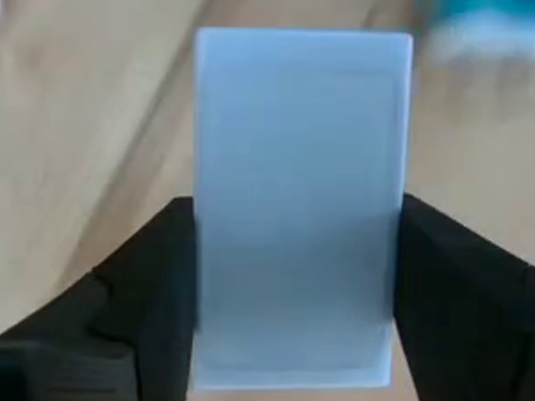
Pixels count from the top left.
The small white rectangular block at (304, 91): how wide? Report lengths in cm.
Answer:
3.3 cm
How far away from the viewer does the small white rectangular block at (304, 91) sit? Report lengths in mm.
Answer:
93 mm
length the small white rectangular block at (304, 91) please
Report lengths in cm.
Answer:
6.1 cm
